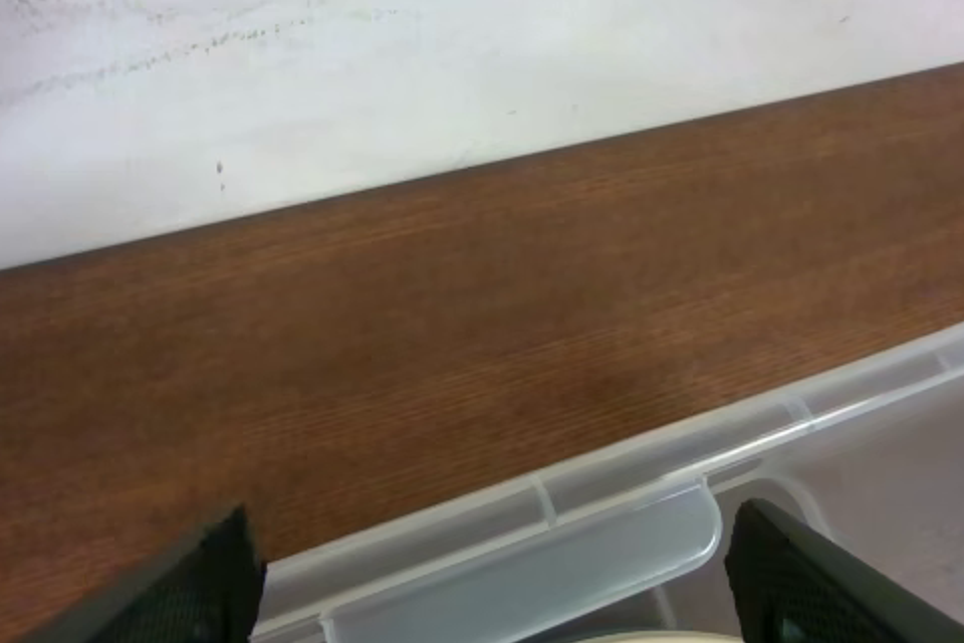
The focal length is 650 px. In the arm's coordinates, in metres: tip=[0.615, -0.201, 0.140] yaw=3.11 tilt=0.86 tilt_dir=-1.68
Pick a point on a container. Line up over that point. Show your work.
Container: at (948, 453)
Spot straight below the gripper: (461, 562)
Error right in the image ≈ 0.195 m
Error up in the image ≈ 0.043 m
Image right, in the arm's axes = (cos(yaw), sin(yaw)) = (cos(3.11), sin(3.11)) = (-1.000, 0.032)
Image up, in the arm's axes = (-sin(yaw), cos(yaw)) = (-0.032, -1.000)
Move = error right × image right + error up × image up = 0.195 × (-1.000, 0.032) + 0.043 × (-0.032, -1.000) = (-0.196, -0.037) m
Goal = tip + move = (0.615, -0.201) + (-0.196, -0.037) = (0.419, -0.238) m
Length of the move = √((-0.196)² + (-0.037)²) = 0.199 m
Already lined up (within 0.02 m)? 0.199 ≥ 0.02, so no
